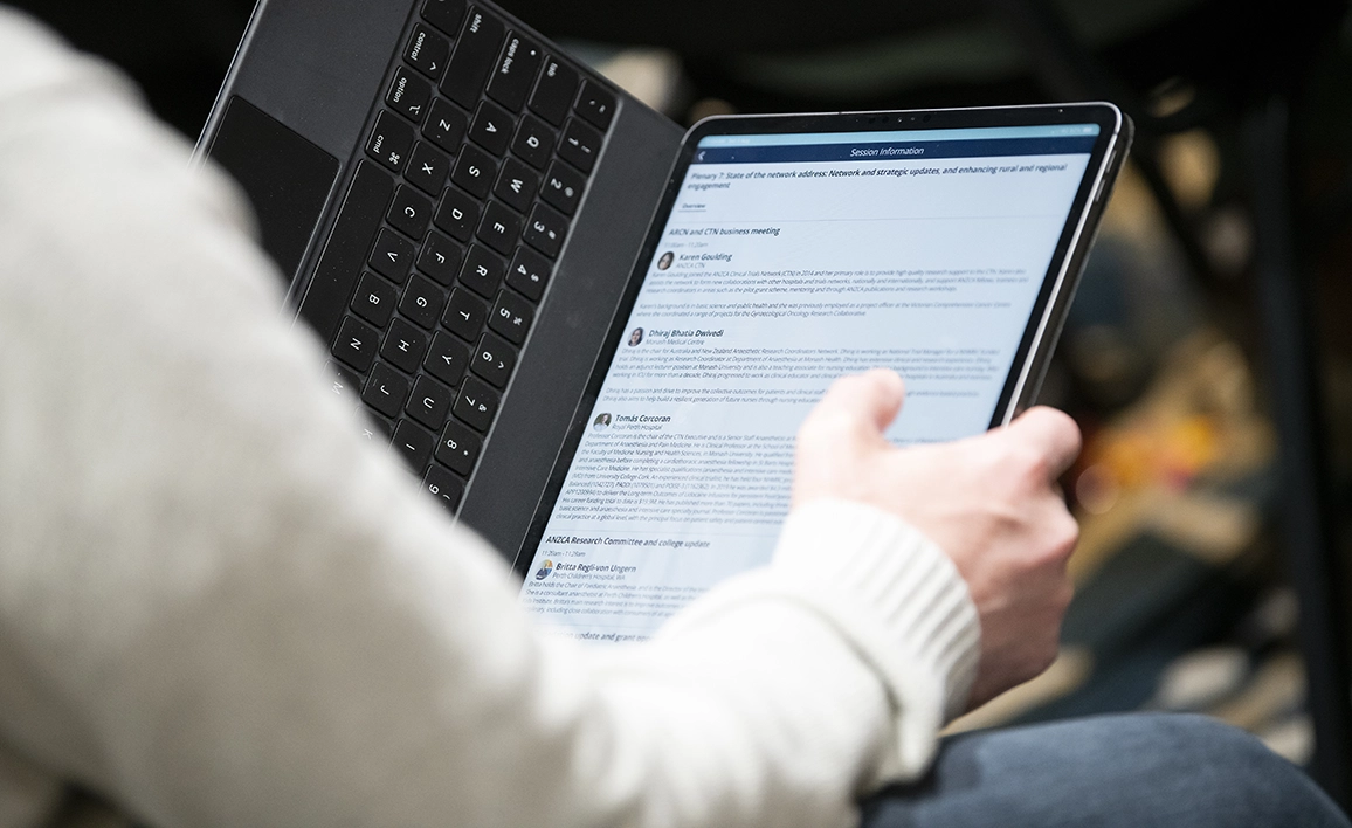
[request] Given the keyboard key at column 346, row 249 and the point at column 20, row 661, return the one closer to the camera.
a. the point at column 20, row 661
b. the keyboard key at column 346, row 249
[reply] a
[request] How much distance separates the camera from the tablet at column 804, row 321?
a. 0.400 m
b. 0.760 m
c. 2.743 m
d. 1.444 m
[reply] b
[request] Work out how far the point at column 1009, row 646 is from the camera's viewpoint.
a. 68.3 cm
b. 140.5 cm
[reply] a
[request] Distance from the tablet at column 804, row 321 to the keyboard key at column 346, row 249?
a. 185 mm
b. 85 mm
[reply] a
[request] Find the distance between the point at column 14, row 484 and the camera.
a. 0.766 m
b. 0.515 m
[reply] b
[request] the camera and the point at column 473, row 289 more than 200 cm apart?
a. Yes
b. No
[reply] b
